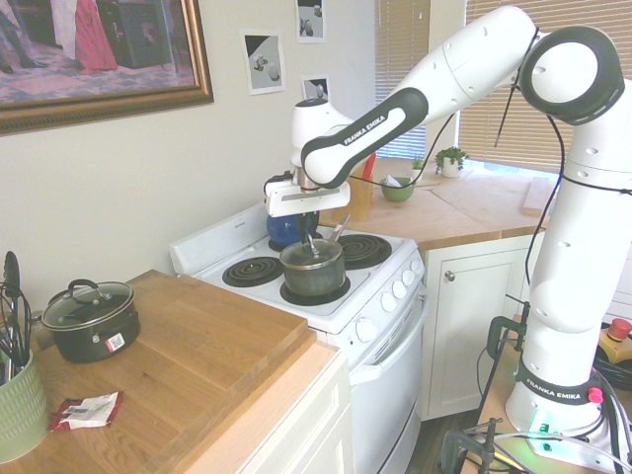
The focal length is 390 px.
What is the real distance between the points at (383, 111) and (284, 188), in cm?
31.1
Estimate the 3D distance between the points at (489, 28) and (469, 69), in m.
0.057
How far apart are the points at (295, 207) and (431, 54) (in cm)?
42.7
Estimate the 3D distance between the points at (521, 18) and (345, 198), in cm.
49.6
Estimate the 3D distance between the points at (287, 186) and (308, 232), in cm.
15.3
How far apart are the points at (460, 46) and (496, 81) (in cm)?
7.5
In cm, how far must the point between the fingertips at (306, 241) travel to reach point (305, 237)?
2.4
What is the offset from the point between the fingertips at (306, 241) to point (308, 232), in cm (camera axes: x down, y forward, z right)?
-2.2, -2.0, 0.5
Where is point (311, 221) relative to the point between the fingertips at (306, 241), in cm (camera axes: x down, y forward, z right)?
-4.8, -4.3, 1.3
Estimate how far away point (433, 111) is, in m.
0.625
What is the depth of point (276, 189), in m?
0.863
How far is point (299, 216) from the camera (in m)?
0.932
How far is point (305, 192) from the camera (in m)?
0.879
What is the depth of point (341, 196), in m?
0.929
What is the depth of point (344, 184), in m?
0.903
